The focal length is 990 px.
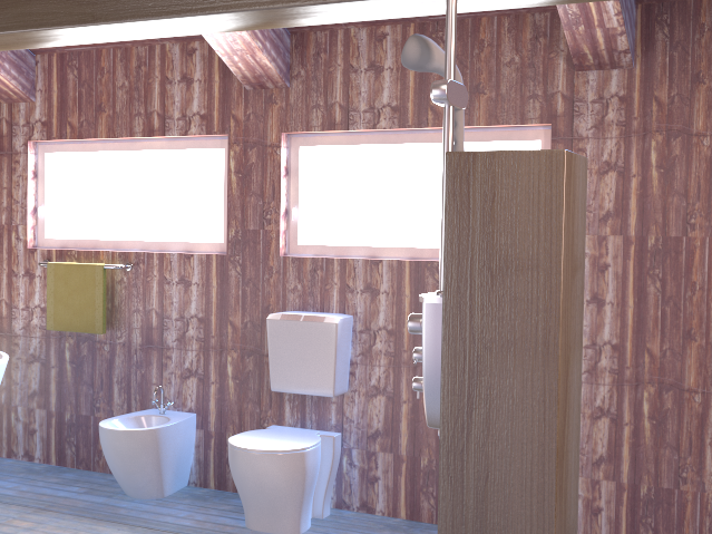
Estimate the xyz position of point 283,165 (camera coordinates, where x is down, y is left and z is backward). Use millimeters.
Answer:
(-480, 344, -4670)

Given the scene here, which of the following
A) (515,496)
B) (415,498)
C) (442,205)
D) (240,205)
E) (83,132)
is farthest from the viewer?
(83,132)

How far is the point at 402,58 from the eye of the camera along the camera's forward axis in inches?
93.3

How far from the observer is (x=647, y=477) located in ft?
13.3

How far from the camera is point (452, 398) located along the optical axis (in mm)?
2176

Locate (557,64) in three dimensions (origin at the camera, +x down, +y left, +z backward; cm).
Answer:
(-83, -83, -414)

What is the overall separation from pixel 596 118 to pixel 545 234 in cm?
215

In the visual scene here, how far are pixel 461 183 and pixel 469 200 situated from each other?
40 millimetres

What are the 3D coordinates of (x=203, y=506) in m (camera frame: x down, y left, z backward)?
(1.11, 0.71, -4.55)

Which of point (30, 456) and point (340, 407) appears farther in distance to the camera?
point (30, 456)

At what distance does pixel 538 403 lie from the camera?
2.10 m

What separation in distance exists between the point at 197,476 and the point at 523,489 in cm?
304

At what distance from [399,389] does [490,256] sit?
239 centimetres

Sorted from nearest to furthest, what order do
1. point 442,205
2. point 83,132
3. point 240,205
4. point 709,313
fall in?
point 442,205 → point 709,313 → point 240,205 → point 83,132

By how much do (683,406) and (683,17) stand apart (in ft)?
4.99

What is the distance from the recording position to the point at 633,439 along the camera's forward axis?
407 cm

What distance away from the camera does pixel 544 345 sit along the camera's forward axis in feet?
6.88

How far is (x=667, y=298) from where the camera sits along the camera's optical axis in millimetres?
4005

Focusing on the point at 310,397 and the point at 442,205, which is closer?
the point at 442,205

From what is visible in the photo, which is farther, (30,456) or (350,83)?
(30,456)

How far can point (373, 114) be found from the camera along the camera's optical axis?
176 inches

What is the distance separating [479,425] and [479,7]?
142 centimetres

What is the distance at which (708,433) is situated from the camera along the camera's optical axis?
397 centimetres
